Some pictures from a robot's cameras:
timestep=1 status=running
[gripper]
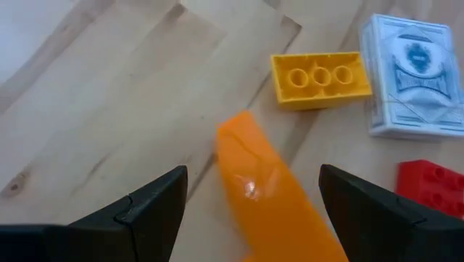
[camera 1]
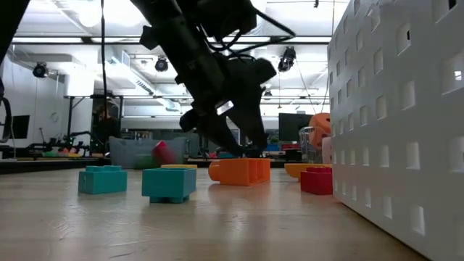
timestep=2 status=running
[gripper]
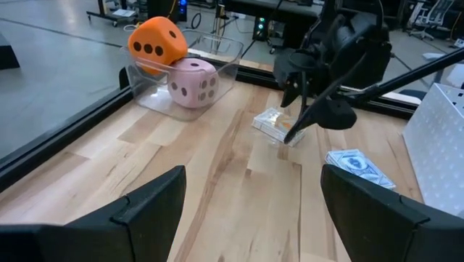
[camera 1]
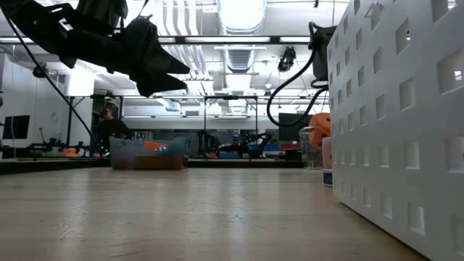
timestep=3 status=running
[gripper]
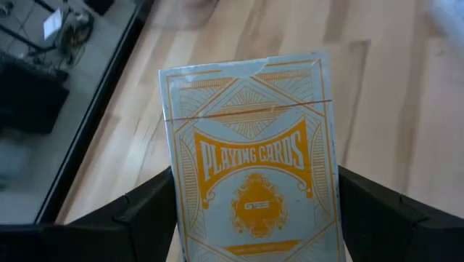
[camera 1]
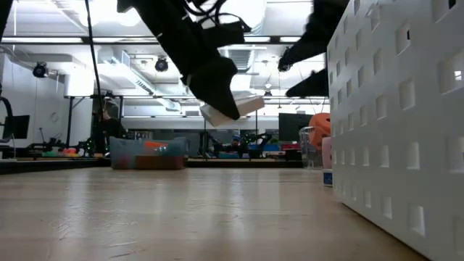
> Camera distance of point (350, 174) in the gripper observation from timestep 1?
~0.09 metres
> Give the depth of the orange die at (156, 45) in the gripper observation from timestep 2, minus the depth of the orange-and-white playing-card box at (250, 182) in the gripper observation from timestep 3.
0.33 metres
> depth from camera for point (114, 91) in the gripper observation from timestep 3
~0.38 metres
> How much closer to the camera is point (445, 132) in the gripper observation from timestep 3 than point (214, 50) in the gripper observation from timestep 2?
0.46 metres
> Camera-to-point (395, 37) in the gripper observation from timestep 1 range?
~0.17 metres
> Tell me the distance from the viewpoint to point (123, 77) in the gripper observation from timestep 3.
~0.39 metres
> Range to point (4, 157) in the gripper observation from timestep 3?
~2.48 metres
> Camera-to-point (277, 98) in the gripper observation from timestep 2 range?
~0.59 metres
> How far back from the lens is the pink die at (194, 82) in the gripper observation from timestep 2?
~0.43 metres
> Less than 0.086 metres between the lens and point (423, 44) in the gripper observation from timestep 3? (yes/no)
no
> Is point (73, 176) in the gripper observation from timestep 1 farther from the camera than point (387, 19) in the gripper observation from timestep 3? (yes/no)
no
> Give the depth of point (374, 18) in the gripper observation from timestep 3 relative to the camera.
~0.22 metres
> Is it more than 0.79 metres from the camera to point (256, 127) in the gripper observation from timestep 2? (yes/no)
no
